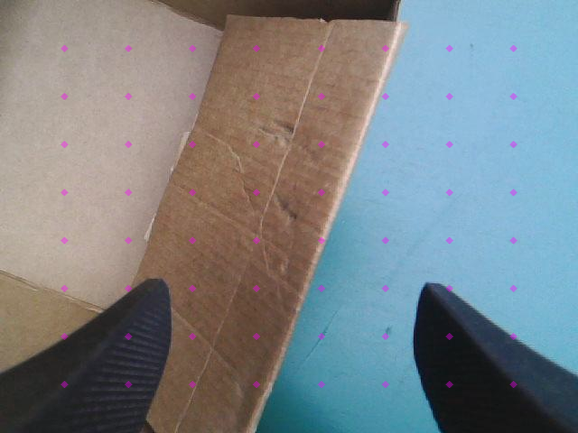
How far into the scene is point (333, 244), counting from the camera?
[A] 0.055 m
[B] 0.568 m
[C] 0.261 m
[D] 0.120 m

C

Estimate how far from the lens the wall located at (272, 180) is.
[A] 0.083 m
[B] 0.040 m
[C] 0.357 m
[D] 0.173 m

D

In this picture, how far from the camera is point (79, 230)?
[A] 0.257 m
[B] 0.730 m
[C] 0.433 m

A

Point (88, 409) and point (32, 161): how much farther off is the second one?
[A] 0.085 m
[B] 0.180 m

B

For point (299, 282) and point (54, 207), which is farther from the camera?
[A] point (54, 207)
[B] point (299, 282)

A

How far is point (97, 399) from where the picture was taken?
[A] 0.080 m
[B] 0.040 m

A

